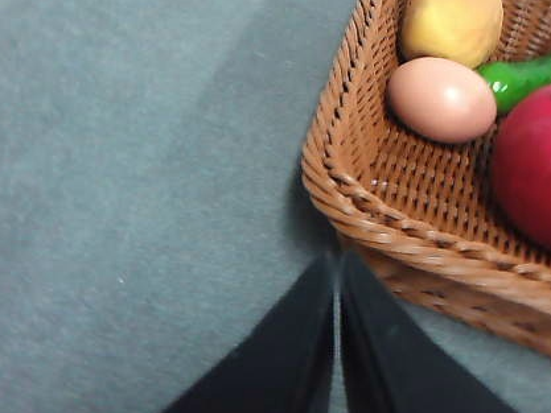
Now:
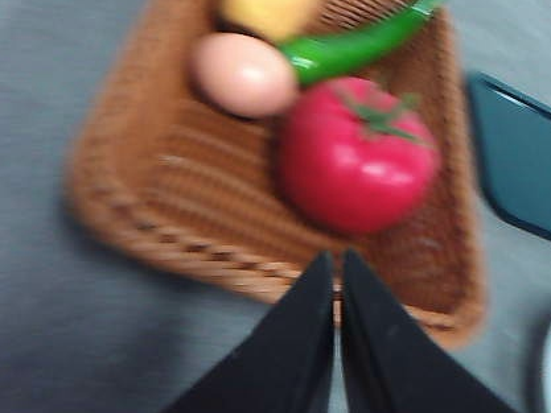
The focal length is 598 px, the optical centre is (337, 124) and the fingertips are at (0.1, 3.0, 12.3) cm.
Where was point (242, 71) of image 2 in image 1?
[443, 91]
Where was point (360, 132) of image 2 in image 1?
out of view
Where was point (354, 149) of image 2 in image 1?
out of view
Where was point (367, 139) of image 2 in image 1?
out of view
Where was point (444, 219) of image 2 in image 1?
out of view
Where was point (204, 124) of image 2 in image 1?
[404, 152]
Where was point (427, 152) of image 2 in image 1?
out of view
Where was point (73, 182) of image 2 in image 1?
[313, 174]
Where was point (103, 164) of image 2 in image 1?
[335, 162]
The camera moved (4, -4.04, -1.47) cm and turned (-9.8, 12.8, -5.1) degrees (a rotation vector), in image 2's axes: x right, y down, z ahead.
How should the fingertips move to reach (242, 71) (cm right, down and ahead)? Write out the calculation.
Same point in image 1: (443, 91)
Lens distortion: small
With the camera's turn undone = (443, 91) rotated by (9.8, -12.8, 5.1) degrees = (316, -9)
Shift in y = -9 - 71 = -80 px
Pixels from centre = -9 - 124 = -133 px
Depth = (focal length × move down - pixels from centre × move ahead) / shift = (598 × (-4.04) - (-133) × (-1.47)) / (-80) = (-2415.92 - 195.51) / (-80) = -2611.43 / (-80) = 32.6 cm
Right of the camera = (x - centre x) × depth / focal length = (242 - 337) × 32.6 / 598 = -5.2 cm
Down from the camera = (y - centre y) × depth / focal length = (71 - 124) × 32.6 / 598 = -2.9 cm
Offset = (right, down, depth) - fingertips = (-5.2, -2.9, 32.6) - (0.1, 3.0, 12.3) = (-5.3, -5.9, 20.3) cm
Between the fingers? no
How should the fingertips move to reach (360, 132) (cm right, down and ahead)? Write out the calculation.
Same point in image 1: out of view, so can't triangulate
Depth by eye ≈ 29.4 cm
Right of the camera = (x - centre x) × depth / focal length = (360 - 337) × 29.4 / 598 = 1.1 cm
Down from the camera = (y - centre y) × depth / focal length = (132 - 124) × 29.4 / 598 = 0.4 cm
Offset = (right, down, depth) - fingertips = (1.1, 0.4, 29.4) - (0.1, 3.0, 12.3) = (1.0, -2.6, 17.1) cm
Between the fingers? no
